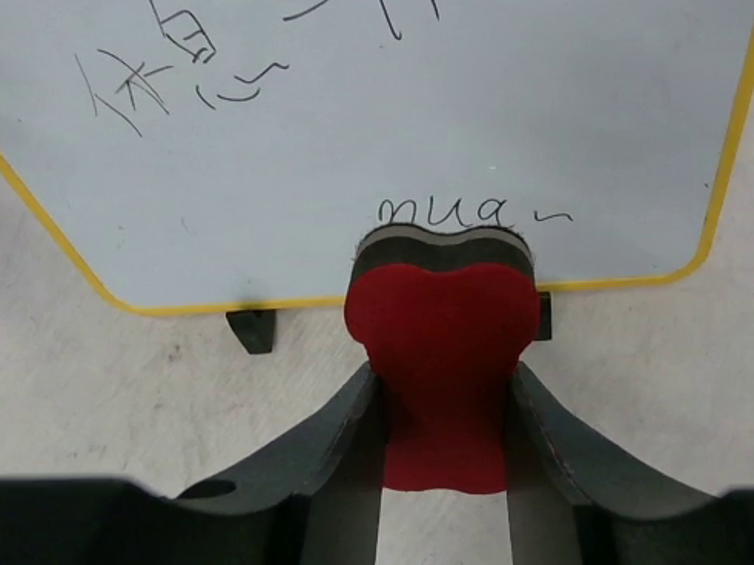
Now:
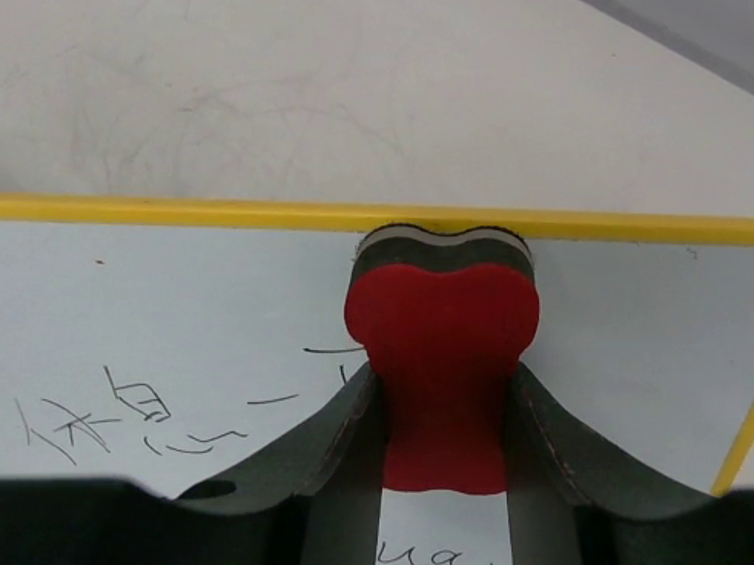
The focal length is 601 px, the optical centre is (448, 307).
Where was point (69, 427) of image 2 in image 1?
[128, 85]
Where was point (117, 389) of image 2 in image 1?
[162, 22]
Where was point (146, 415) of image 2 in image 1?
[194, 54]
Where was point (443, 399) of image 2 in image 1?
moved
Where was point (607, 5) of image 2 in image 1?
out of view
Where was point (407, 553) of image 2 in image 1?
[453, 212]
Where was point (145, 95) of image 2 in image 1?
out of view
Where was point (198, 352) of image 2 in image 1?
out of view
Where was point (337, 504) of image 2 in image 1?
on the gripper
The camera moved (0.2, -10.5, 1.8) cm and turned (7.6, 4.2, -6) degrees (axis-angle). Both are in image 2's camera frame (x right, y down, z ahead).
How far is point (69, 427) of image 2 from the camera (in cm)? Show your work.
Same point in image 1: (128, 85)
Lens distortion: small
With the camera's turn undone = (128, 85) rotated by (-7.6, -4.2, 6) degrees = (106, 131)
Disparity in y = 131 - 427 = -296 px
Pixels from centre = 131 - 307 = -176 px
Depth = (focal length × move down - pixels from centre × move ahead) / disparity = (601 × (-10.5) - (-176) × 1.8) / (-296) = (-6310.5 - (-316.8)) / (-296) = -5993.7 / (-296) = 20.2 cm
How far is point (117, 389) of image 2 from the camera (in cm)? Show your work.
Same point in image 1: (162, 22)
Lens distortion: small
With the camera's turn undone = (162, 22) rotated by (-7.6, -4.2, 6) degrees = (151, 77)
Disparity in y = 77 - 389 = -312 px
Pixels from centre = 77 - 307 = -230 px
Depth = (focal length × move down - pixels from centre × move ahead) / disparity = (601 × (-10.5) - (-230) × 1.8) / (-312) = (-6310.5 - (-414)) / (-312) = -5896.5 / (-312) = 18.9 cm
